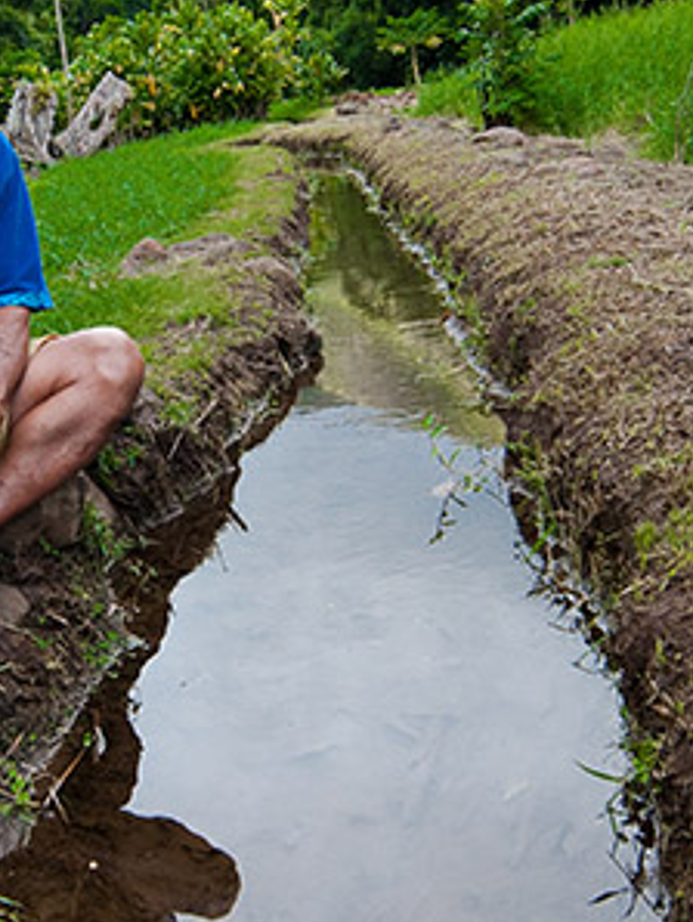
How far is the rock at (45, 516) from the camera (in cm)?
317.2
